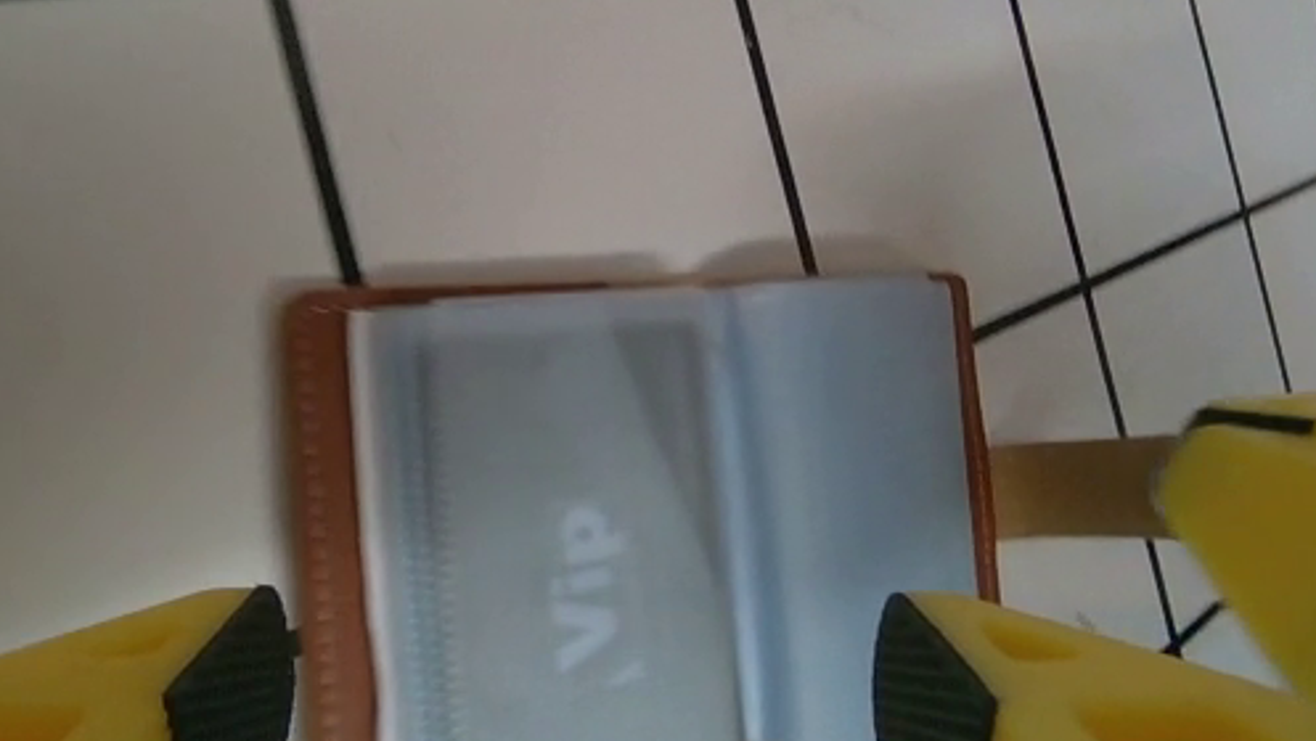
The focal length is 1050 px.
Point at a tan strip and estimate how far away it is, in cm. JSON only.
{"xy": [1076, 485], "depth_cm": 23.1}
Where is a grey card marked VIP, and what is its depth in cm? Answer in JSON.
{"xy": [586, 583], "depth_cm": 16.7}
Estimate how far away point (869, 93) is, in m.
0.238
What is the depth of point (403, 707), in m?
0.151
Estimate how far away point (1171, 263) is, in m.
0.303
